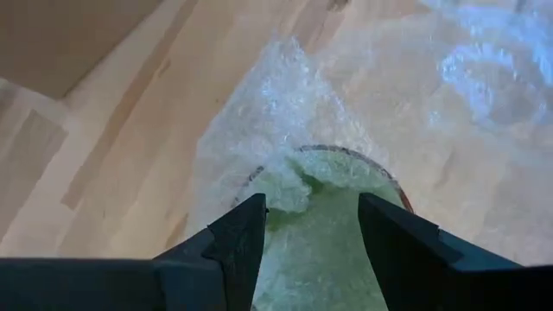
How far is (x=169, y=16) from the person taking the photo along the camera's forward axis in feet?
0.827

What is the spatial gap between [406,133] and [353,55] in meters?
0.080

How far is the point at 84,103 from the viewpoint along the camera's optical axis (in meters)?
0.246

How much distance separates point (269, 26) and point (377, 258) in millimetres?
220

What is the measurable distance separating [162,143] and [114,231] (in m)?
0.082

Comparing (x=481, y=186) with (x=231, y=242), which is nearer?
(x=231, y=242)

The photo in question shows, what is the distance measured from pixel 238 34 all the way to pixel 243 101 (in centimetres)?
6.3

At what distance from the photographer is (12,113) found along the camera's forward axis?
0.248 meters

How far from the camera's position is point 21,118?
24.7cm

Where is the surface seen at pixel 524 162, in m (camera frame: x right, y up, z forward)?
(0.193, -0.003, 0.218)

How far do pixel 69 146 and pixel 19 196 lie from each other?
5.9cm

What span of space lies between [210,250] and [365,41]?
0.234 meters

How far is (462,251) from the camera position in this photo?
2.41 inches

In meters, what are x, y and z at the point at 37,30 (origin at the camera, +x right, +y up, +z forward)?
(-0.175, 0.093, 0.201)

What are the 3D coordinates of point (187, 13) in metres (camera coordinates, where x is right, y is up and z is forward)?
(-0.082, 0.131, 0.251)

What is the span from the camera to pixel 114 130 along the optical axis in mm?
240

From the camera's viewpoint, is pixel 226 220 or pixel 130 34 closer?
pixel 226 220

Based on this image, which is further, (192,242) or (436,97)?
(436,97)

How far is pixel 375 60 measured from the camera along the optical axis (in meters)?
0.238

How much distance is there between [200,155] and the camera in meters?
0.233

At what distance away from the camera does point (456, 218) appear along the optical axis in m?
0.214
